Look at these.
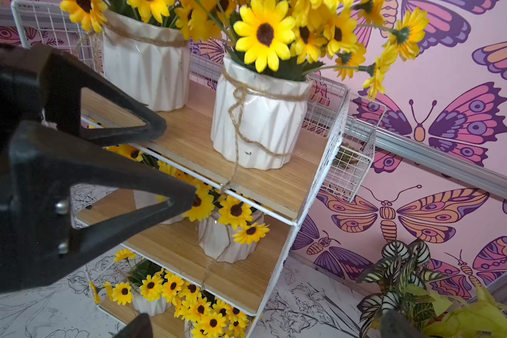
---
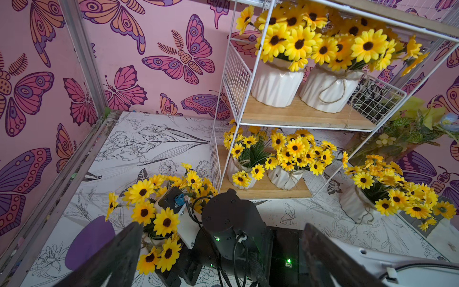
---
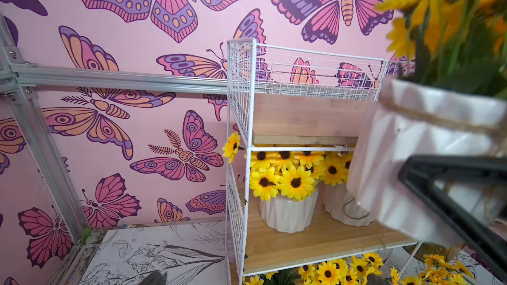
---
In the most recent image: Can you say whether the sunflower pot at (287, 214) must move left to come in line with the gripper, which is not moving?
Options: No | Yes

Yes

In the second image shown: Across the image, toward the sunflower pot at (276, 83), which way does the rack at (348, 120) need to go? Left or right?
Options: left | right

left

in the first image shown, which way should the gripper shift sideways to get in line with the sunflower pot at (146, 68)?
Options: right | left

left

